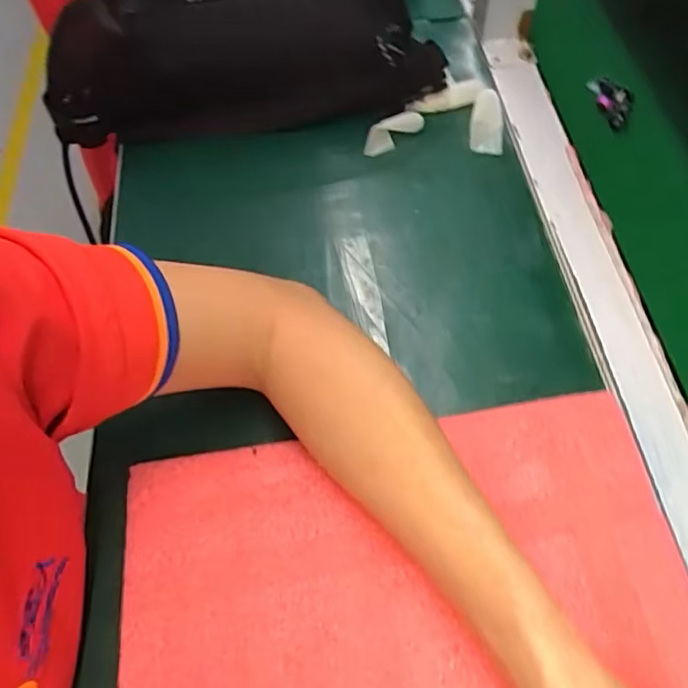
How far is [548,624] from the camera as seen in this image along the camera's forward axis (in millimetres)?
239

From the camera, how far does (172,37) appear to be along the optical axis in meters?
0.454

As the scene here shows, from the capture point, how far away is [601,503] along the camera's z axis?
0.311 m

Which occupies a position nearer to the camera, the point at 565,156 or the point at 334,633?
the point at 334,633

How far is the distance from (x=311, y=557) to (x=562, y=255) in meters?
0.252

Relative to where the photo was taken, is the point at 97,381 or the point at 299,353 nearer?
the point at 97,381

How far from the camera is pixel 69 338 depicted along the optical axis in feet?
0.780

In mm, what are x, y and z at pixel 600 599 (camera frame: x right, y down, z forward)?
(122, 121, 292)

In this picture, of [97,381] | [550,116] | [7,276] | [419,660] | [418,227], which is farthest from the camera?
[550,116]

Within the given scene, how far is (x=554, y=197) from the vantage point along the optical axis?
1.385 feet

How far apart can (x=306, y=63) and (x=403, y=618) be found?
38.0cm

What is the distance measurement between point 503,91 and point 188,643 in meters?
0.452

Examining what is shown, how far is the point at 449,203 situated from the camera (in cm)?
43.3

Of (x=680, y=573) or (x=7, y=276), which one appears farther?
(x=680, y=573)

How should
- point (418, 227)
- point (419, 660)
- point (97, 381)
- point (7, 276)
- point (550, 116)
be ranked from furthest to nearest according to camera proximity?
1. point (550, 116)
2. point (418, 227)
3. point (419, 660)
4. point (97, 381)
5. point (7, 276)

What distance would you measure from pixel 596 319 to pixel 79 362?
0.980ft

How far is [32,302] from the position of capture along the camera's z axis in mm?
224

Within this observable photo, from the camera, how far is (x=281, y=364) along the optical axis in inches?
12.27

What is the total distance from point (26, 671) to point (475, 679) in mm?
186

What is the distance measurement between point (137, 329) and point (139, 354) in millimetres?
11

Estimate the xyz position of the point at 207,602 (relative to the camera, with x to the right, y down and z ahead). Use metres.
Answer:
(-0.065, 0.123, 0.304)

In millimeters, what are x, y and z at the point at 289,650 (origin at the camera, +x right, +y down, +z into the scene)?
(-24, 140, 291)

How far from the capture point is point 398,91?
47.3 centimetres
